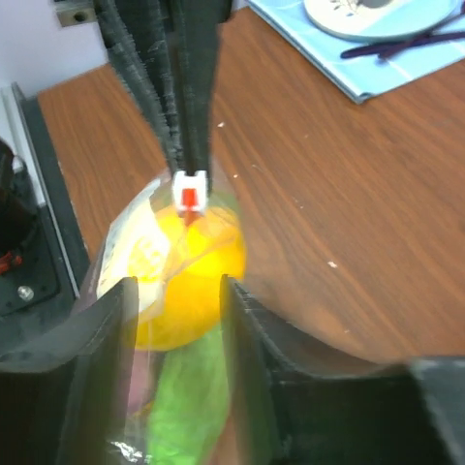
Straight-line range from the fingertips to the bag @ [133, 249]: 0.03 m.
